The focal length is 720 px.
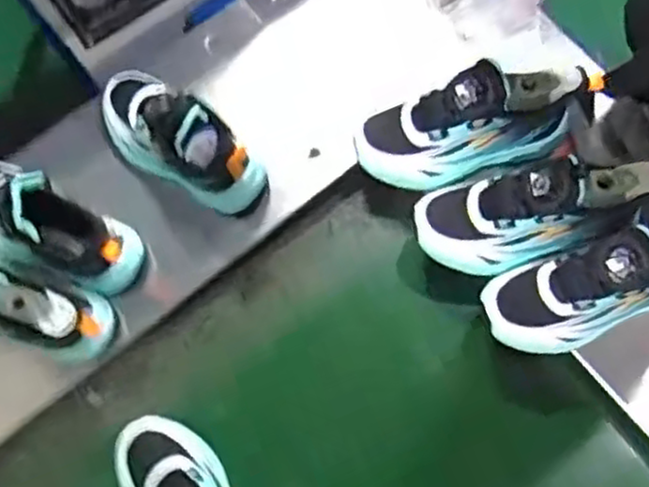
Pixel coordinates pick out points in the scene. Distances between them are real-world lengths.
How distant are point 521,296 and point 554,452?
175mm

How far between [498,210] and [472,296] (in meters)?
0.110

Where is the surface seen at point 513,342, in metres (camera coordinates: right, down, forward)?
(0.174, 0.092, 0.653)

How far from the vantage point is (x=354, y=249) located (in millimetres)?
767

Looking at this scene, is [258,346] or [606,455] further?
[258,346]

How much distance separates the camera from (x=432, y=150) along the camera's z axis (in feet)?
2.266

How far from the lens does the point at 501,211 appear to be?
652 mm

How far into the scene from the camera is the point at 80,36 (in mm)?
894

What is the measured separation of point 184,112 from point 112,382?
277mm

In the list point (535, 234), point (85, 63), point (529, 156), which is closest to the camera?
point (535, 234)

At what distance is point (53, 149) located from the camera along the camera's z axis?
841 millimetres

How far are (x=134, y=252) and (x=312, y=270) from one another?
7.14 inches

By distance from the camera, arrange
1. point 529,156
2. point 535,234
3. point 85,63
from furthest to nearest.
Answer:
1. point 85,63
2. point 529,156
3. point 535,234

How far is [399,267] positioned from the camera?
0.747 meters

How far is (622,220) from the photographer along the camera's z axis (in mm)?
661

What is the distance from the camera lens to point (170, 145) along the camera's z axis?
67.2cm

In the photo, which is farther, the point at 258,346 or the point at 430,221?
the point at 258,346

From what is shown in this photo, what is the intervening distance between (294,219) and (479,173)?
7.75 inches

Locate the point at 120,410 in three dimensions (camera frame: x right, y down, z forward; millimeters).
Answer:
(-203, 167, 730)

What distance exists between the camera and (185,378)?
75.0 cm

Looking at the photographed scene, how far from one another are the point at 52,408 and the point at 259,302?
22.4 centimetres

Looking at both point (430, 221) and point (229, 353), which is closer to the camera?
point (430, 221)

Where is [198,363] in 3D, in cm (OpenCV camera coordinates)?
(-13.0, 12.5, 75.4)
